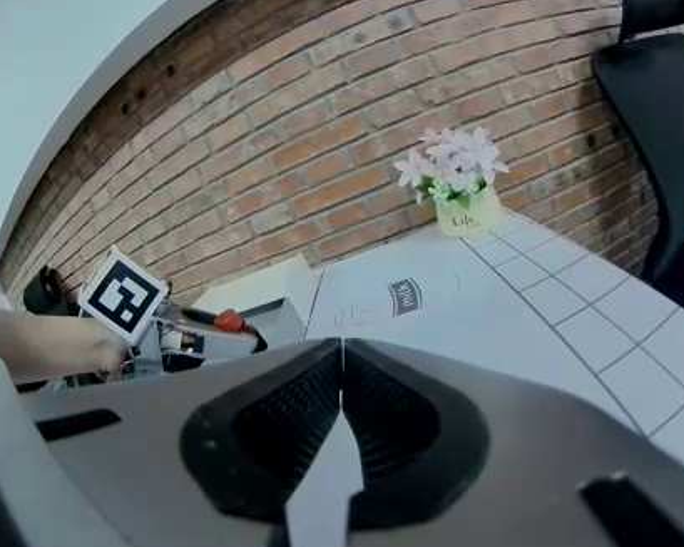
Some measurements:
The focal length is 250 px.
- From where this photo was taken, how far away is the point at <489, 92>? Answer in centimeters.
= 41.1
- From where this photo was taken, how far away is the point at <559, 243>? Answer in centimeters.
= 29.8
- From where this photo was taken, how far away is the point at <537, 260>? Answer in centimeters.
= 30.1
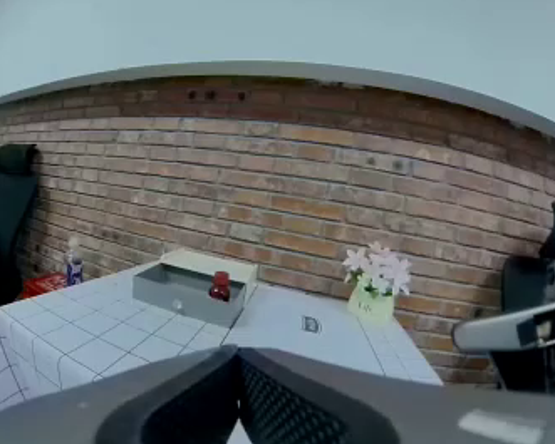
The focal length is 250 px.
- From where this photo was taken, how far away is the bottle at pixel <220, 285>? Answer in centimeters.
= 49.4
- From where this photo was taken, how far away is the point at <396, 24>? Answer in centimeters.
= 62.0
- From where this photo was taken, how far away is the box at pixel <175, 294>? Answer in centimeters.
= 48.7
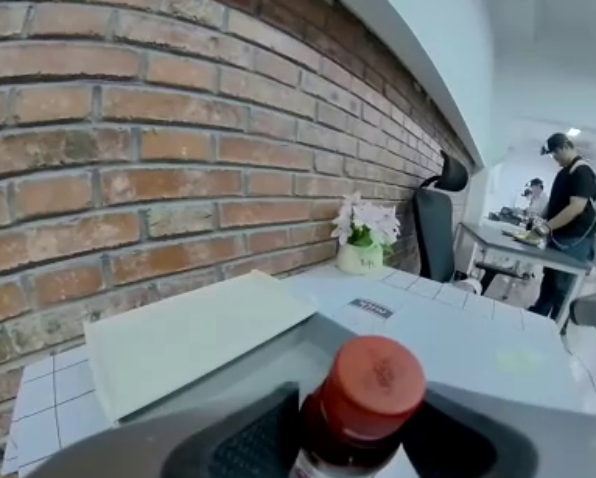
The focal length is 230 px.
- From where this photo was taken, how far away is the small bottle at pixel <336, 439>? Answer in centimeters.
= 6.5
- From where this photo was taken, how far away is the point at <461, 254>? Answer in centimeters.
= 230.7
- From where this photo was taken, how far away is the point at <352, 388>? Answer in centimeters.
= 5.5
